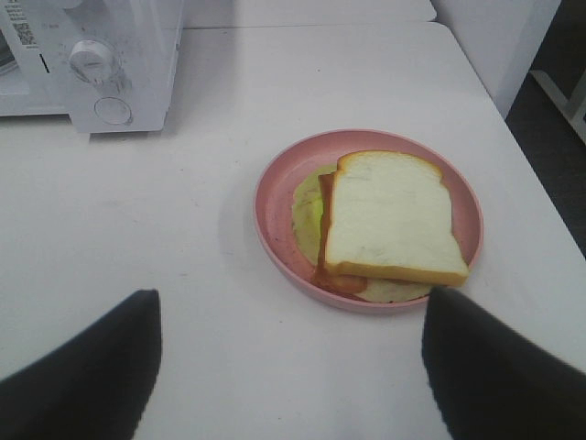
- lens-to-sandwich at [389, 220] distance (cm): 38
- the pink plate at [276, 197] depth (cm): 45
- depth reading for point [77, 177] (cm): 49
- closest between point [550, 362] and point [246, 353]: point [550, 362]
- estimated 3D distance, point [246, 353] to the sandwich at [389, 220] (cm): 16
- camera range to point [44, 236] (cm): 43
